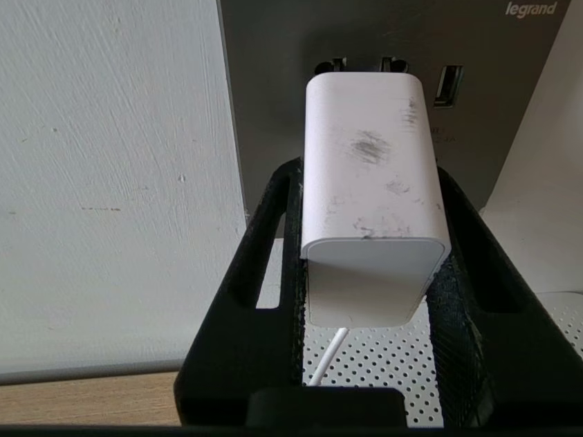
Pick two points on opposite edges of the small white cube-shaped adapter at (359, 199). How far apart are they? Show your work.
True size ≈ 2.5 cm
Opposite edges: (303, 199), (441, 199)
Apparent size = 441 - 303 = 138 px
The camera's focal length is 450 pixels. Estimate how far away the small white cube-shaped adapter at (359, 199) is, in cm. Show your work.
Depth = focal length · true size / apparent size = 450 · 2.5 / 138 = 8.2 cm
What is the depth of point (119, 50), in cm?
12.2
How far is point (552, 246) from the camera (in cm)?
21.0
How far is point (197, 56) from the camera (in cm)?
12.4
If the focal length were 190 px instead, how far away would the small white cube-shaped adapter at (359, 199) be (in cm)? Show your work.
Depth = focal length · true size / apparent size = 190 · 2.5 / 138 = 3.4 cm
